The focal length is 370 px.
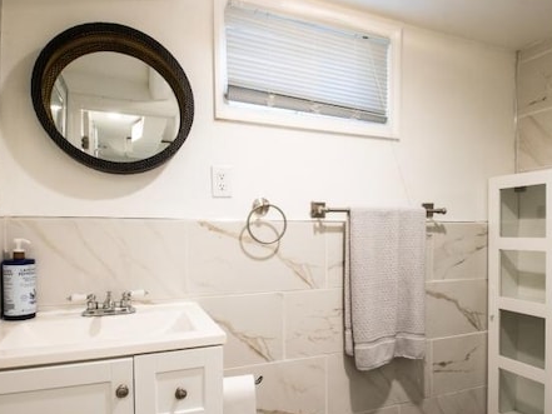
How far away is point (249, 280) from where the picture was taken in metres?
1.49

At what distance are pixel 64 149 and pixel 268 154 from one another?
726 mm

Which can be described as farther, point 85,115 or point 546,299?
point 546,299

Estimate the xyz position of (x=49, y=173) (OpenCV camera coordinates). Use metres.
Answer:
(-0.76, -0.11, 1.32)

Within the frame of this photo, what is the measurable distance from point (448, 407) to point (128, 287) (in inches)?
65.2

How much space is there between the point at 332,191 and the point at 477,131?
95 centimetres

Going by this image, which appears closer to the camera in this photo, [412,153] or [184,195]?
[184,195]

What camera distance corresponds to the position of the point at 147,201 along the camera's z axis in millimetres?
1401

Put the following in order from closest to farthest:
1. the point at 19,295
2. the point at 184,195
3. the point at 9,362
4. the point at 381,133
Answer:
the point at 9,362, the point at 19,295, the point at 184,195, the point at 381,133

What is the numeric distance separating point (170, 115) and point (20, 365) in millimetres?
923

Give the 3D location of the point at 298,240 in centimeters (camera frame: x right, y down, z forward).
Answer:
(10, 15, 156)

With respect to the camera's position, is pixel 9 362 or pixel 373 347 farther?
pixel 373 347

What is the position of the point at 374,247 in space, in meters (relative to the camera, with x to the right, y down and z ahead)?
(0.44, 0.18, 1.58)

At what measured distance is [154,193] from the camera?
141 centimetres

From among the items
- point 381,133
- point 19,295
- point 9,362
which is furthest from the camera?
point 381,133

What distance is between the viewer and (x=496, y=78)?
6.51ft

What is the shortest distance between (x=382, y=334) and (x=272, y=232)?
0.66 meters

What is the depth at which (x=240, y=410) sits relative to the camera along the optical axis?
1.18 meters

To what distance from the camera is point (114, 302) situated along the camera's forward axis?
4.31 feet

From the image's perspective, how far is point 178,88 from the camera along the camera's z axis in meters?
1.43

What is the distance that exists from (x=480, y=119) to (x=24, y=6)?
6.70 feet

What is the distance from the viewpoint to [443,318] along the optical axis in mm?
1780

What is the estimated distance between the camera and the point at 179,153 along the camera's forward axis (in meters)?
1.45
